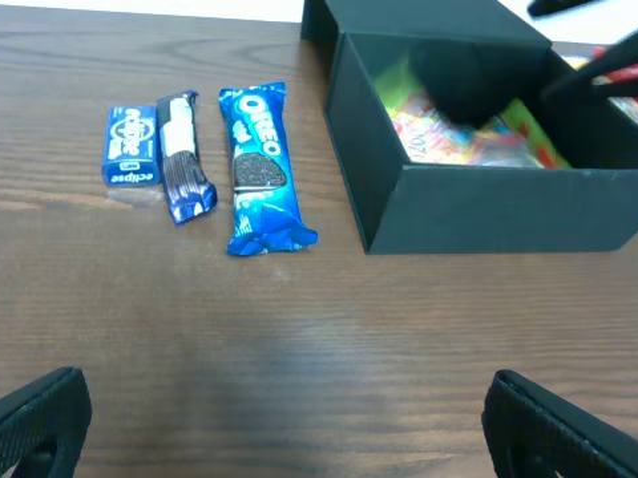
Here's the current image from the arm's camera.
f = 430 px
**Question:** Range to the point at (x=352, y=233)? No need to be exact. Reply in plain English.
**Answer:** Roughly 12 inches.

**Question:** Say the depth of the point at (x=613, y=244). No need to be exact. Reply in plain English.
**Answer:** 14 inches or so.

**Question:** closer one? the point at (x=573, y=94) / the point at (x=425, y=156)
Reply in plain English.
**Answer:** The point at (x=573, y=94) is nearer.

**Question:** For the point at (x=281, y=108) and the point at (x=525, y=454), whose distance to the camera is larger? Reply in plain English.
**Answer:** It would be the point at (x=281, y=108).

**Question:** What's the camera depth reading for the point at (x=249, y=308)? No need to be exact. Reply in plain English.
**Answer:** Looks like 10 inches.

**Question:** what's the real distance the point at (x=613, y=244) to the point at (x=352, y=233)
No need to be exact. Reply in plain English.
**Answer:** They're about 8 inches apart.

